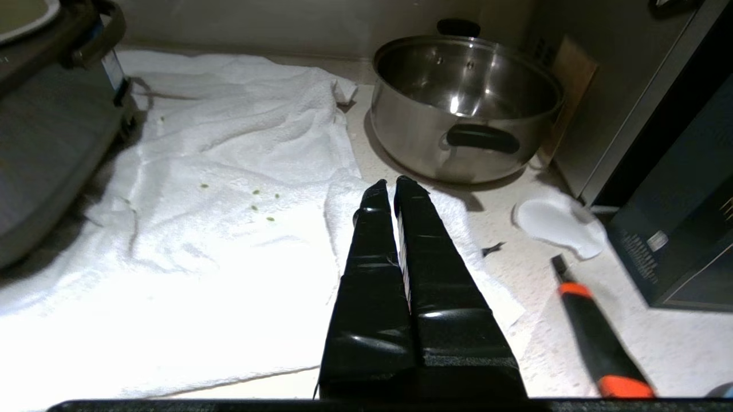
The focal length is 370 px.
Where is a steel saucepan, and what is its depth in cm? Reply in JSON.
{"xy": [467, 99], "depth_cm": 59.1}
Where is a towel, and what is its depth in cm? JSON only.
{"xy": [166, 299], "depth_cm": 32.8}
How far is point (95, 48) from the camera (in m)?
0.369
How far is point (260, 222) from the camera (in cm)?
40.3
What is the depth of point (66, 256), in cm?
34.7
